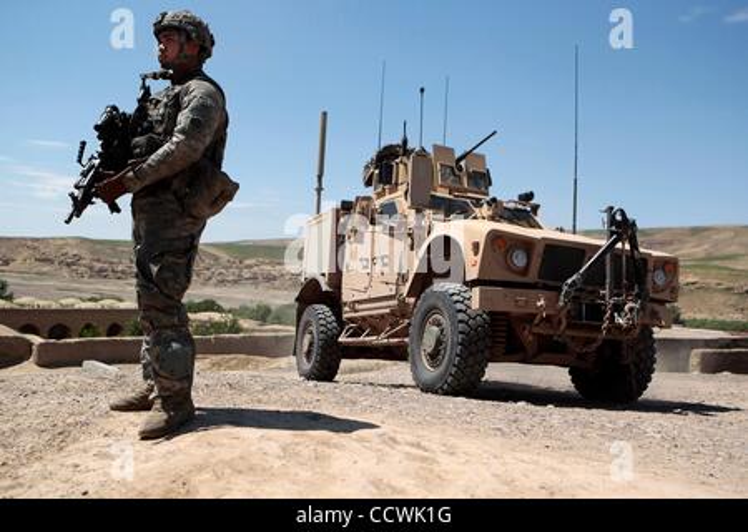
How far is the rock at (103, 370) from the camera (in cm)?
818.8
